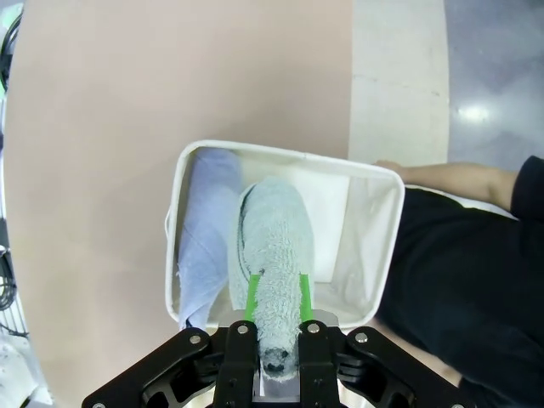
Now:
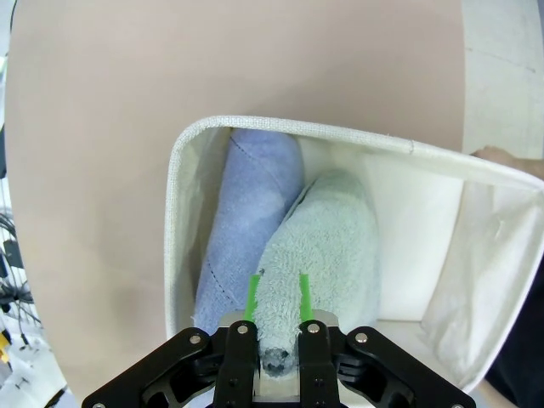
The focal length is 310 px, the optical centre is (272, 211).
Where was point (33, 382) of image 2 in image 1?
[6, 385]
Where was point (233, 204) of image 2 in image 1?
[202, 194]
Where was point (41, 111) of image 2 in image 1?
[40, 130]
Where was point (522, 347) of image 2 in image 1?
[415, 297]
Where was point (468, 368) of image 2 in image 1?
[368, 302]
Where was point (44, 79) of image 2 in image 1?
[44, 104]
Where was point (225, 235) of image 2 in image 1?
[200, 213]
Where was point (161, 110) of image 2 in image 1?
[143, 135]
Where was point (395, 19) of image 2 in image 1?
[303, 74]
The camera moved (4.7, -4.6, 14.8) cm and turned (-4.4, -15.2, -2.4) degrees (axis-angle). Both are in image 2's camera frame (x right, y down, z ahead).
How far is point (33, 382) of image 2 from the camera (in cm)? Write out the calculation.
Match in image 1: (6, 385)
Lens distortion: too large to triangulate
Depth by eye: about 47.7 cm
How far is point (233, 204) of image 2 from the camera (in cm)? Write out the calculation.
Match in image 1: (202, 194)
Lens distortion: small
With the camera's turn undone = (202, 194) rotated by (4.4, 15.2, 2.4) degrees = (286, 169)
Parallax in x = 286 - 233 = 53 px
Pixels from centre = 286 - 272 = 14 px
Depth = (focal length * move right - pixels from centre * move ahead) / parallax = (310 * 4.7 - 14 * 14.8) / 53 = (1457 - 207.2) / 53 = 1249.8 / 53 = 23.6 cm
